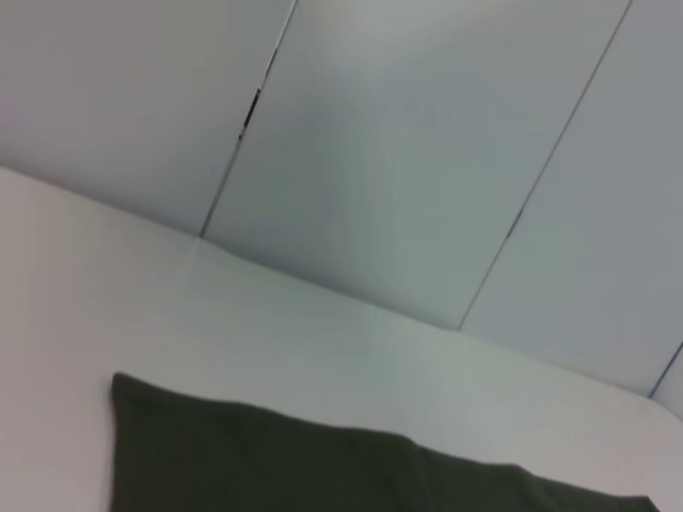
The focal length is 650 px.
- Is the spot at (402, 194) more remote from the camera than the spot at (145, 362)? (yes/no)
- Yes
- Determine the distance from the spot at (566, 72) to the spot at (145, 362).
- 629 mm
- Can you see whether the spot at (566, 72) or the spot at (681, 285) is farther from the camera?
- The spot at (681, 285)
